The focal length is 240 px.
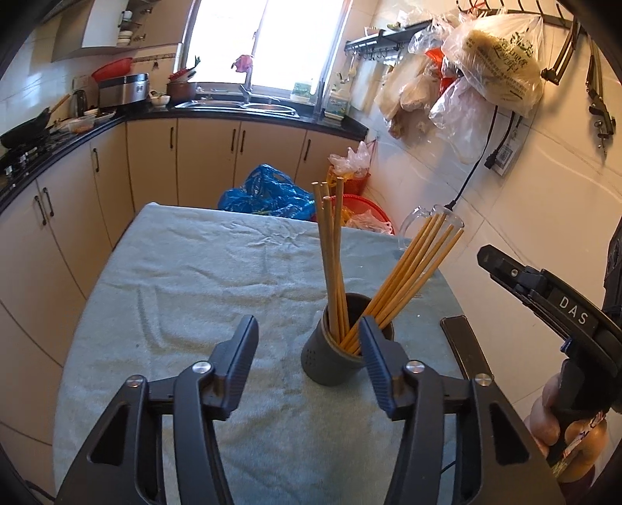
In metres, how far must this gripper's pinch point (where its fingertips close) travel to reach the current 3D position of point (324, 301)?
0.25

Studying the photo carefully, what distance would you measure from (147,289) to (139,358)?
0.369 feet

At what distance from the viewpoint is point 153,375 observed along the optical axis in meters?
0.22

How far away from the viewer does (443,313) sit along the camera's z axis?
0.43 metres

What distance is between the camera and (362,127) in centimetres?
126.7

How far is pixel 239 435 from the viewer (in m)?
0.20

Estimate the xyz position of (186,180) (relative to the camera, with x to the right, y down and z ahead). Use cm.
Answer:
(-74.2, -48.0, 125.8)

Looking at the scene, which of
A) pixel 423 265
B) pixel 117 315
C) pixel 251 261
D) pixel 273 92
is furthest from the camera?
pixel 273 92

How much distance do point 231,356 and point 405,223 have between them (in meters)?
0.46

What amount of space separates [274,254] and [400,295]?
253mm

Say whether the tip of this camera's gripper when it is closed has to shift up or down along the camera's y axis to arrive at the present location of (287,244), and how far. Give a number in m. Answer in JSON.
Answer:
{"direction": "up", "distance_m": 0.062}

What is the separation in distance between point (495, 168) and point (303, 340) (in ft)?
2.09

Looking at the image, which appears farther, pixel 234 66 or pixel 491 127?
pixel 234 66

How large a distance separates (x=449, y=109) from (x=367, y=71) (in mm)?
1007

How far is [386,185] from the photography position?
3.376ft

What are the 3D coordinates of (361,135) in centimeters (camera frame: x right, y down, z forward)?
(30.4, -72.1, 124.3)

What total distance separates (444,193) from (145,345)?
2.794 feet

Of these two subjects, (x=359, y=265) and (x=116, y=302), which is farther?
(x=359, y=265)

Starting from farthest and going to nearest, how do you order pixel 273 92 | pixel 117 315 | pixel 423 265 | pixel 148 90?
pixel 273 92 > pixel 148 90 > pixel 117 315 > pixel 423 265

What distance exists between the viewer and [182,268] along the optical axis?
13.72 inches

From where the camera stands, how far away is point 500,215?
0.47 metres

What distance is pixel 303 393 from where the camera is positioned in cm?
26.0

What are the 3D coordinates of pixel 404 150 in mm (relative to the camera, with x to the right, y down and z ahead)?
(407, -464, 888)

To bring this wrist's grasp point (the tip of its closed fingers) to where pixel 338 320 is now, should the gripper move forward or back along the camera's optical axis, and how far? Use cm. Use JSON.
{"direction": "forward", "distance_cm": 11.8}

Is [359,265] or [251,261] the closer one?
[251,261]

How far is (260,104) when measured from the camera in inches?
51.99

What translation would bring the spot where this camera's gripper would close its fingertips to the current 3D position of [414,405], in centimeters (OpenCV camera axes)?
(3.5, 1.4, -6.8)
